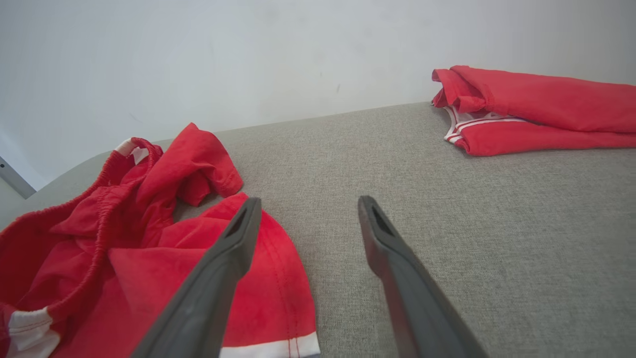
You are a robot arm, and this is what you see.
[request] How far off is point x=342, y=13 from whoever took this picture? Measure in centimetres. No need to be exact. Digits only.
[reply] 43
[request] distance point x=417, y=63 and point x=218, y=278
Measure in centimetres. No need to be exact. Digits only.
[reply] 51
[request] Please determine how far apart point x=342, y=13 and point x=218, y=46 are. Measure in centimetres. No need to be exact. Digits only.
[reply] 25
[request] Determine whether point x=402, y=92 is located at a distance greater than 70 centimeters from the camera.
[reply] no
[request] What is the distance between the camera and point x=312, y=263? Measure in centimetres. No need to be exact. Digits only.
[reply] 17
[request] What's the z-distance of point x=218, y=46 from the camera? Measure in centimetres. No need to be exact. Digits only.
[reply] 49
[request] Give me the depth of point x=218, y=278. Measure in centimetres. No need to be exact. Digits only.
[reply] 7
